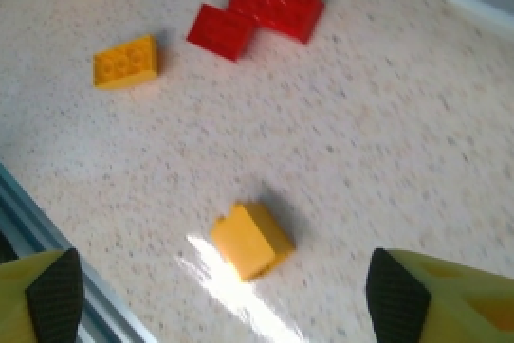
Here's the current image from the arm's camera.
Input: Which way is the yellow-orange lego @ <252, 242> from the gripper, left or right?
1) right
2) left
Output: 1)
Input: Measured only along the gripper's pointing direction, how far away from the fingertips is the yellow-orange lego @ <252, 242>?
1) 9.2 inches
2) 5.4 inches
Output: 2)
